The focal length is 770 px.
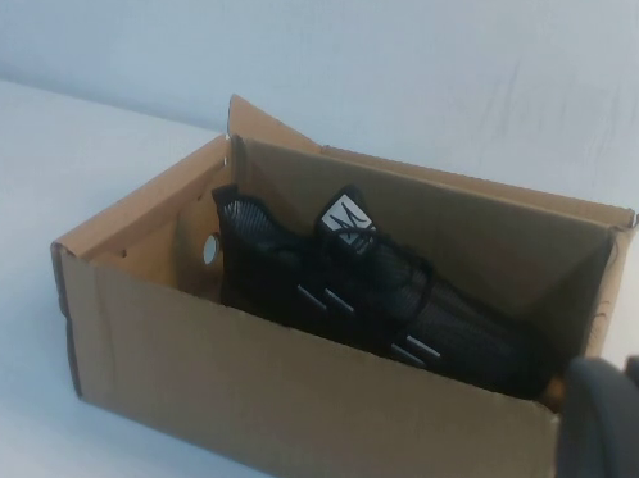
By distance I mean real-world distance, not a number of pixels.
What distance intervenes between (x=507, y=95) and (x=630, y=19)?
0.132m

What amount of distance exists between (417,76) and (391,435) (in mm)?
504

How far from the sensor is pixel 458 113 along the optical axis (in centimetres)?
81.9

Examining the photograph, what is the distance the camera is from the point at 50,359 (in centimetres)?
55.2

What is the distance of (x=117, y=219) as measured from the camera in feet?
1.638

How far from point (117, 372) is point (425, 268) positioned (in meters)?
0.221

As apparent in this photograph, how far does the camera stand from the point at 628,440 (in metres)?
0.089

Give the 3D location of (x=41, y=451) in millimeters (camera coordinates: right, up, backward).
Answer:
(-171, -131, -474)

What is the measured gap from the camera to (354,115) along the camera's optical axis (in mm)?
874

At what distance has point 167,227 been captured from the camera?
21.83 inches

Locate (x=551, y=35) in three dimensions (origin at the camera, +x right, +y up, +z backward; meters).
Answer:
(0.219, 0.193, -0.741)

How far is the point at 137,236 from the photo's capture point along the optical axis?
0.518m

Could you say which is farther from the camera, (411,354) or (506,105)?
(506,105)

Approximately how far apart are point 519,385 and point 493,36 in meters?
0.407

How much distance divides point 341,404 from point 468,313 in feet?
0.463

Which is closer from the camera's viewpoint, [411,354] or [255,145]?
[411,354]

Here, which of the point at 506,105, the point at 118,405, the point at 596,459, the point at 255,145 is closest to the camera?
the point at 596,459

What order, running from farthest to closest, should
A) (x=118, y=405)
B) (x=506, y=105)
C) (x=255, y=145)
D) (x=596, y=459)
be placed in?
(x=506, y=105) > (x=255, y=145) > (x=118, y=405) > (x=596, y=459)

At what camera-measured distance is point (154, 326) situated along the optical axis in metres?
0.441

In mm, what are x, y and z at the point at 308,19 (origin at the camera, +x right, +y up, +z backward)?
(-12, 236, -842)

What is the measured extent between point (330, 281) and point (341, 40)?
0.386 m

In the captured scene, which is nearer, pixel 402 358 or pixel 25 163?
pixel 402 358

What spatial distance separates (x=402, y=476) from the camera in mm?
412
